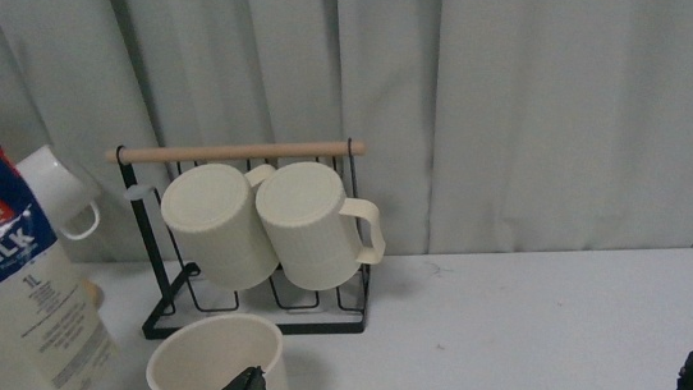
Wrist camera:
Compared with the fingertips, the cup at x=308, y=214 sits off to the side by 9.2 centimeters to the left.
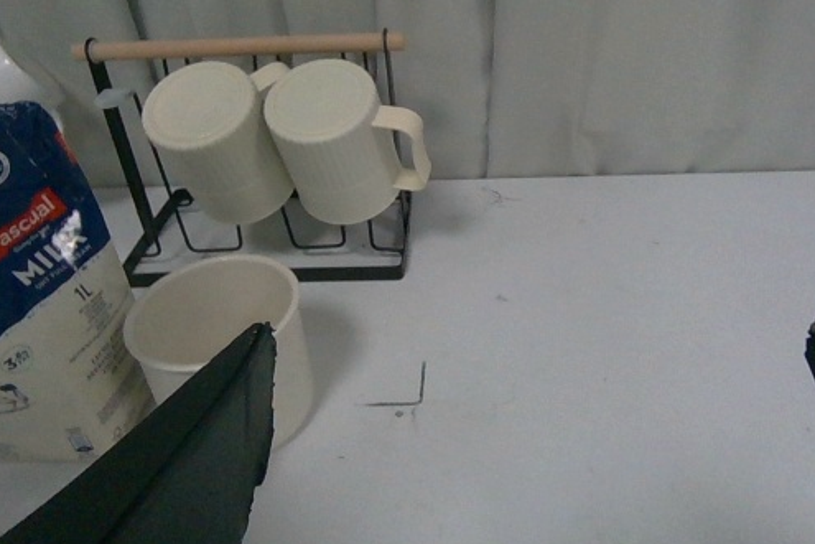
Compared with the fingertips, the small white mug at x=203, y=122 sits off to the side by 17.5 centimeters to the left.
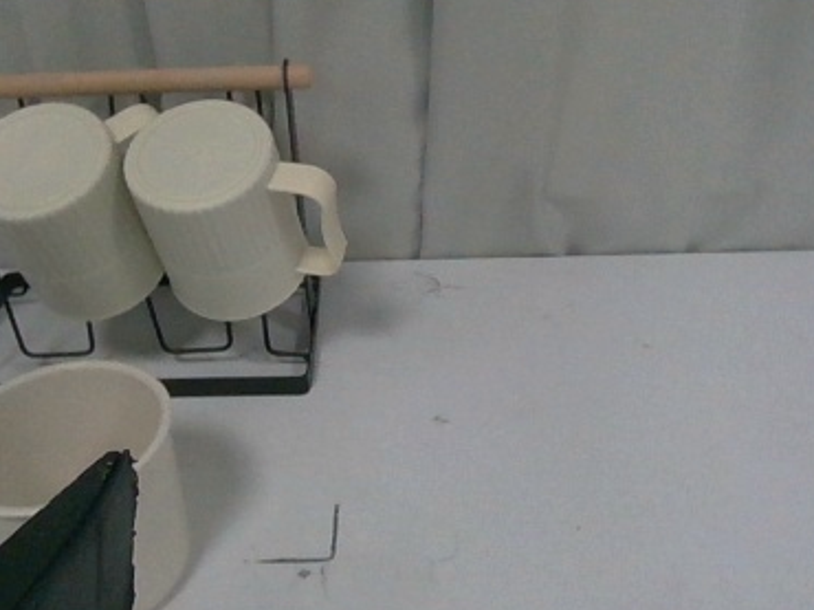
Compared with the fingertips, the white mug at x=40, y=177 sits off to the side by 17.6 centimeters to the left.
